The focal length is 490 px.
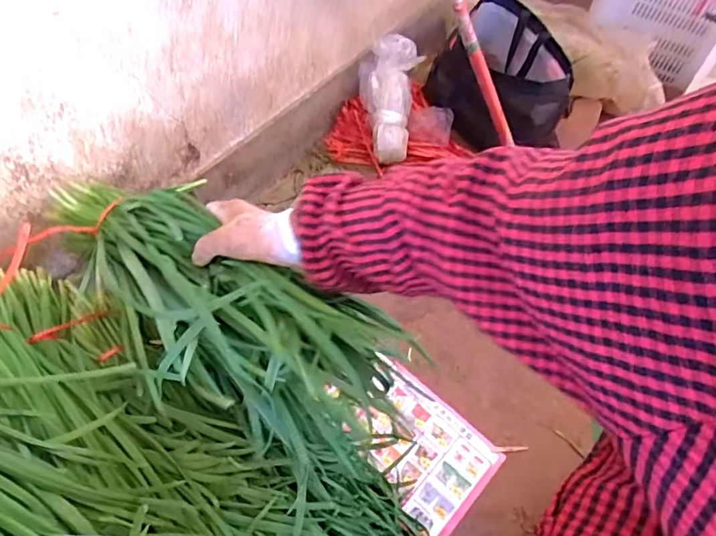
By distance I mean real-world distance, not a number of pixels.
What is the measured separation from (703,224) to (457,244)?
187 millimetres

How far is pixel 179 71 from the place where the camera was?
77.1 centimetres

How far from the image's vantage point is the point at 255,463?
516 millimetres

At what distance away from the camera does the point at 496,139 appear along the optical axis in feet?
4.121

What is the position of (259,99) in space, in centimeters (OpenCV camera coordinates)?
(-19.4, -33.3, 97.3)

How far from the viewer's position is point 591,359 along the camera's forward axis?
286 millimetres

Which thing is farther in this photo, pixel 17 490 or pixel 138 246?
pixel 138 246

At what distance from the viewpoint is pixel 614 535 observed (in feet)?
1.111

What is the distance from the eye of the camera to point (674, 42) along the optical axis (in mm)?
1308

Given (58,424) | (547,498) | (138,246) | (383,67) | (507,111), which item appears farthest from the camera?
(383,67)

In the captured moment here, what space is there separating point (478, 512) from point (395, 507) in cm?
13.0

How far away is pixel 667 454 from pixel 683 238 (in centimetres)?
11.9

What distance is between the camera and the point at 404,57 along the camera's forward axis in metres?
1.120

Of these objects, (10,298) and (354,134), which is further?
(354,134)

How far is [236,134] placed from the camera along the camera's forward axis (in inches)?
37.76

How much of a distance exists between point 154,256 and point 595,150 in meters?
0.417

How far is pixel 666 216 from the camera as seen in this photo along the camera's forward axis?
0.717 ft

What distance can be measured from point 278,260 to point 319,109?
78.3 cm

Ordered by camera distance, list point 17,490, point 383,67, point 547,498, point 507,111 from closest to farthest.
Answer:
point 17,490 < point 547,498 < point 507,111 < point 383,67

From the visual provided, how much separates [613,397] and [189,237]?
424mm

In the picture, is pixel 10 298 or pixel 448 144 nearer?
pixel 10 298

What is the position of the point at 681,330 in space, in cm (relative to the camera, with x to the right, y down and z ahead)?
(14.7, 2.8, 22.3)

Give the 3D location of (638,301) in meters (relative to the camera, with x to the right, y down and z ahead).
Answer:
(0.139, 0.017, 0.242)
